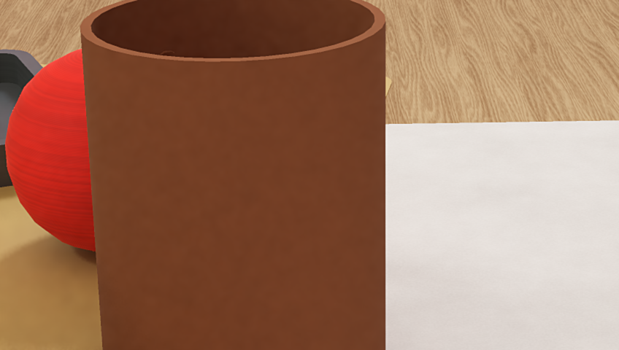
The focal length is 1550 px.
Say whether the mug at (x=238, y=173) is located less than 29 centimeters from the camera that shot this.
no
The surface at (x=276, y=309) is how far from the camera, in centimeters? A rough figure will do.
42 centimeters
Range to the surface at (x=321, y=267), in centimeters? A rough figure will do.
42 centimeters
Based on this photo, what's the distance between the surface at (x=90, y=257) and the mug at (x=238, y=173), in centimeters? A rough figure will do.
17 centimeters
